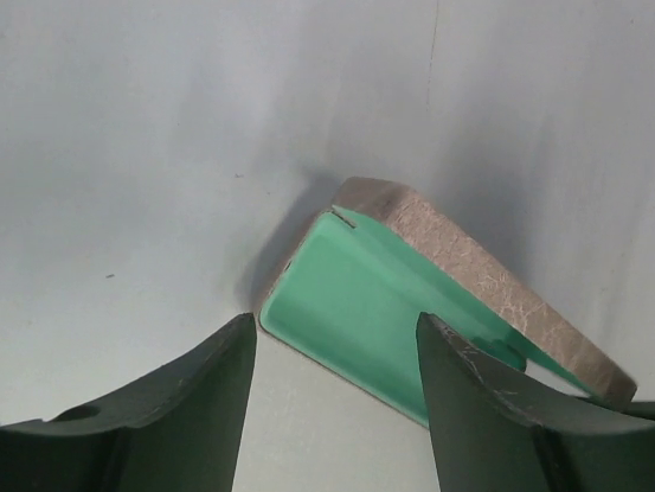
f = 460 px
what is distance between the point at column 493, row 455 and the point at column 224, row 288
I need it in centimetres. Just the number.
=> 16.1
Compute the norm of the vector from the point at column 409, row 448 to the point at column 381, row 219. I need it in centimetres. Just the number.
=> 16.3
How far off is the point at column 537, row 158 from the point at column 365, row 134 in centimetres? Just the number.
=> 11.8
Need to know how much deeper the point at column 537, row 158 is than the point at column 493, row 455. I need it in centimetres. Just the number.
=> 20.8
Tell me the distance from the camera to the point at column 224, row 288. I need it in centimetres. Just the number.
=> 21.6
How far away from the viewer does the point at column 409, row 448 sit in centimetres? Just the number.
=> 25.8
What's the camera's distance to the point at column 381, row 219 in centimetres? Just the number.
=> 15.6
